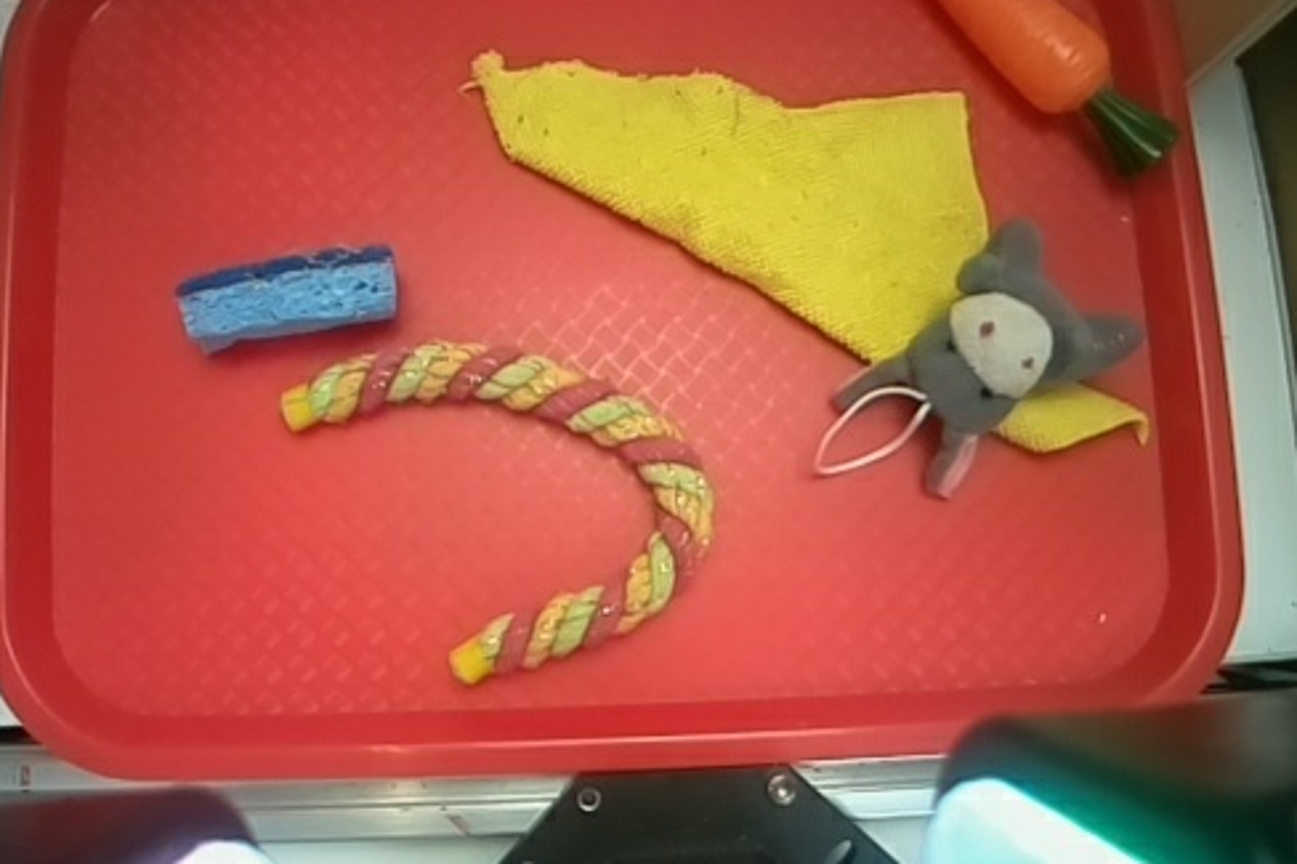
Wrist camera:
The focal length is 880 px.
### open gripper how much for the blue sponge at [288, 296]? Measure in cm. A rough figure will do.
That'd be about 2 centimeters.

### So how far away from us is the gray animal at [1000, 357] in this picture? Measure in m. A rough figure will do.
The depth is 0.25 meters.

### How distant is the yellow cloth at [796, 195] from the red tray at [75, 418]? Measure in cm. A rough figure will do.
Somewhere around 25 centimeters.

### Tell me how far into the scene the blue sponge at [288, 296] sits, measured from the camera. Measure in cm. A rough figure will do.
Depth: 26 centimeters.

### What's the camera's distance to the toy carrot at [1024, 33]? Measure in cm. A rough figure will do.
Looks like 28 centimeters.

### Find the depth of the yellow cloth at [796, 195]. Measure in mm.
It's 284 millimeters away.

